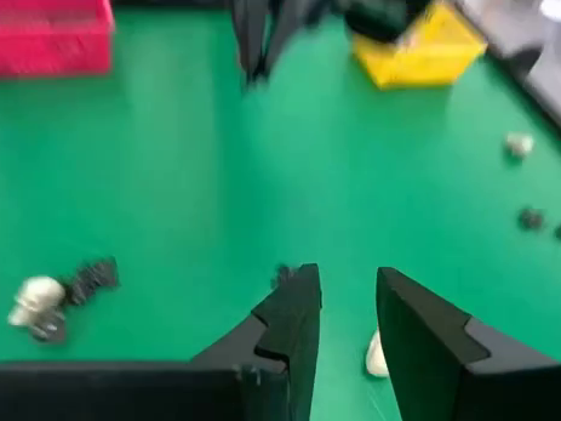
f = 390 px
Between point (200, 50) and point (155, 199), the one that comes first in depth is point (155, 199).
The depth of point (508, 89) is 54.6 centimetres.
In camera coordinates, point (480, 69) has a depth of 57.0 centimetres.
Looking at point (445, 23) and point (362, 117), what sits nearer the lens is point (362, 117).
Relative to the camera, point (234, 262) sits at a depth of 32.8 centimetres.
